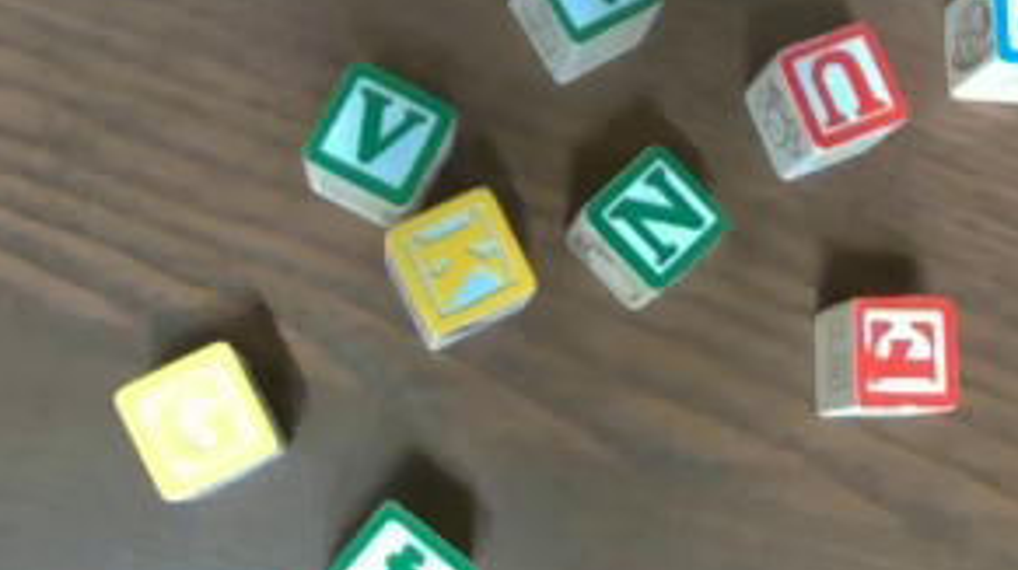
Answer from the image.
[request] Jaw opening for the yellow-edged block @ (x=208, y=431)? Roughly is fine.
[reply] roughly 3 centimetres
[request] Find the distance between the yellow-edged block @ (x=208, y=431) and the camera. Roughly is fine.
[reply] The camera is 28 centimetres from the yellow-edged block @ (x=208, y=431).
